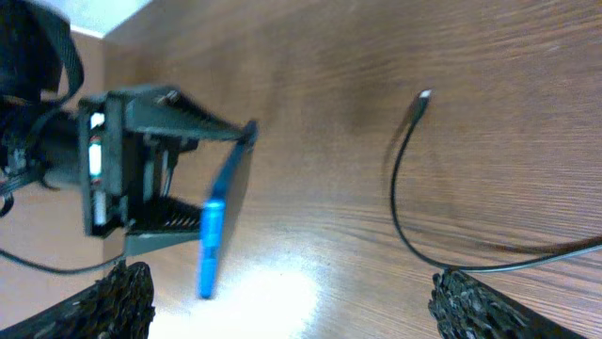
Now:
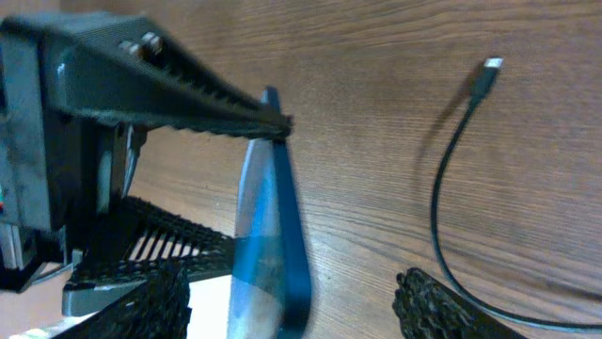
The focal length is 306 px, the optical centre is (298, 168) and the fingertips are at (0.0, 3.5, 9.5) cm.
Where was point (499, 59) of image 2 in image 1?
[428, 92]
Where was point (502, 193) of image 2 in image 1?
[441, 183]
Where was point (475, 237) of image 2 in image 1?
[427, 217]
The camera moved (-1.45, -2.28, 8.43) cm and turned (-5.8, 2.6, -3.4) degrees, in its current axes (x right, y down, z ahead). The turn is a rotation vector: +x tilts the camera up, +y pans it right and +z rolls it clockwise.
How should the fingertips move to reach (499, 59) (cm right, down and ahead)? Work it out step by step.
Match in image 1: (428, 92)
Lens distortion: small
Without the rotation = (428, 92) rotated by (5.8, -2.6, 3.4) degrees = (421, 68)
Parallax in x = 421 - 499 = -78 px
Pixels from centre = 421 - 298 = 123 px
Depth = (focal length * move right - pixels from centre * move ahead) / parallax = (306 * (-1.45) - 123 * 8.43) / (-78) = (-443.7 - 1036.89) / (-78) = -1480.59 / (-78) = 19.0 cm
Right of the camera = (x - centre x) * depth / focal length = (499 - 298) * 19.0 / 306 = 12.5 cm
Down from the camera = (y - centre y) * depth / focal length = (59 - 168) * 19.0 / 306 = -6.8 cm
From the fingertips = (right, down, depth) - fingertips = (12.5, -6.8, 19.0) - (0.0, 3.5, 9.5) = (12.5, -10.3, 9.5) cm
If I closed now, would that point be between the fingertips? no
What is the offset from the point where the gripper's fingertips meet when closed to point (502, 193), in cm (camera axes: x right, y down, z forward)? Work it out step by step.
Match in image 1: (441, 183)
Lens distortion: small
Without the rotation = (441, 183) rotated by (5.8, -2.6, 3.4) degrees = (424, 160)
Parallax in x = 424 - 502 = -78 px
Pixels from centre = 424 - 298 = 126 px
Depth = (focal length * move right - pixels from centre * move ahead) / parallax = (306 * (-1.45) - 126 * 8.43) / (-78) = (-443.7 - 1062.18) / (-78) = -1505.88 / (-78) = 19.3 cm
Right of the camera: about 13.1 cm
Down from the camera: about 1.6 cm
From the fingertips = (right, down, depth) - fingertips = (13.1, 1.6, 19.3) - (0.0, 3.5, 9.5) = (13.1, -1.9, 9.8) cm
If I closed now, would that point be between the fingertips? no
